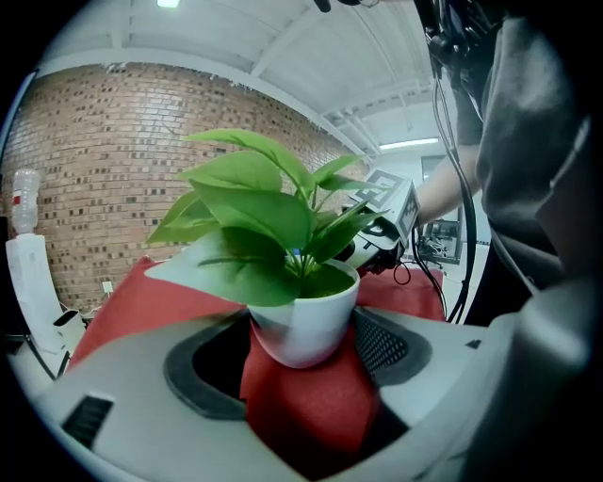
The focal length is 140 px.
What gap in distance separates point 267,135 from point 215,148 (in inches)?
29.60

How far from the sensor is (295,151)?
2050 millimetres

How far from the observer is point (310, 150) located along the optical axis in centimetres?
228.5

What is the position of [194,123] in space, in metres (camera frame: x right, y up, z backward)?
(-1.126, 1.195, -1.043)

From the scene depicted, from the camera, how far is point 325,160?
2602 millimetres

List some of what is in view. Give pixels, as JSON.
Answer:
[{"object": "white flower pot", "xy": [306, 324]}]

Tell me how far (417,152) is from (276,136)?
4448mm

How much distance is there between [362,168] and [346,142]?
114.5 centimetres

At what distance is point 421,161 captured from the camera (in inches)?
133.43

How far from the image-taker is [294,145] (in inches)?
79.70

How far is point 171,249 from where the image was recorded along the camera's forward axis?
1.086m

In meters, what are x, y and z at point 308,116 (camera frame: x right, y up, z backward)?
(0.112, 2.226, -2.156)

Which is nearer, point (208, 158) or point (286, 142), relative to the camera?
point (208, 158)

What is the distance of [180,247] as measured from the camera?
114.2 centimetres

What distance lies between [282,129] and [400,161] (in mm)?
3974

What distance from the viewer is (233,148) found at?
4.573 ft
